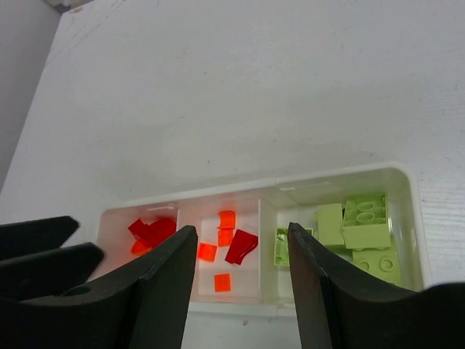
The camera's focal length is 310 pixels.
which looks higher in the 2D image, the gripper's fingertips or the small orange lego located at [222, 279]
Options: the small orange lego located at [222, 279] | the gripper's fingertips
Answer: the gripper's fingertips
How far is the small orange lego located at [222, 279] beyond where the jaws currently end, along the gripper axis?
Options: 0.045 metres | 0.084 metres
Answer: 0.045 metres
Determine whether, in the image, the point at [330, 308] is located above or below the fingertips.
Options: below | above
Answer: below
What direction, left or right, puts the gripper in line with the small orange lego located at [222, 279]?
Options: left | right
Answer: left
